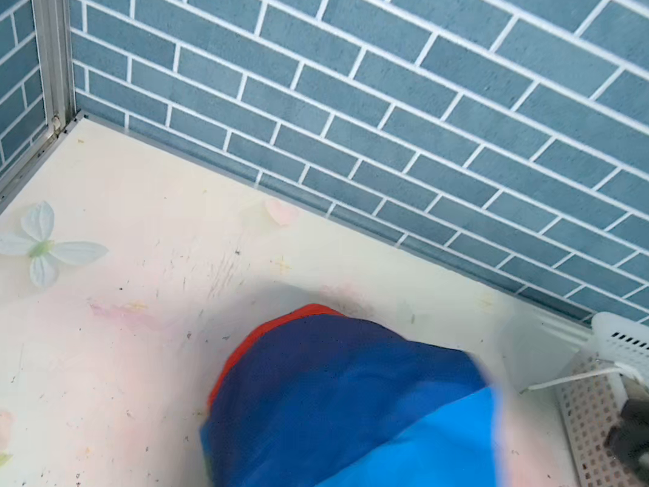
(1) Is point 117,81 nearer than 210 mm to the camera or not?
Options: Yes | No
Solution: No
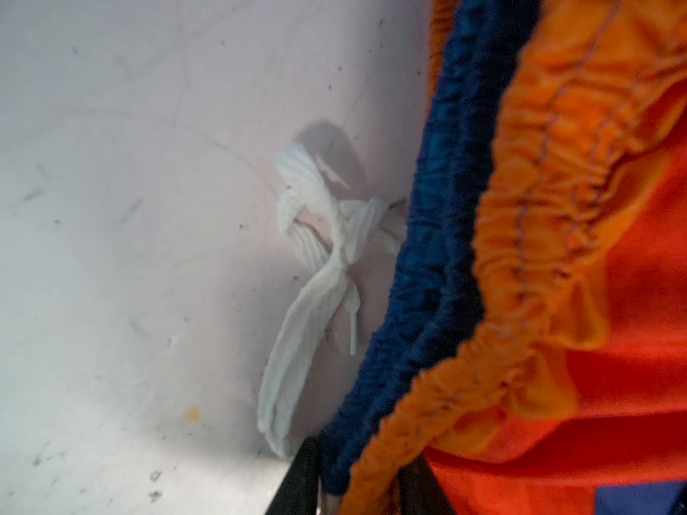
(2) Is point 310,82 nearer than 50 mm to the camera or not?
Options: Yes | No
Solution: No
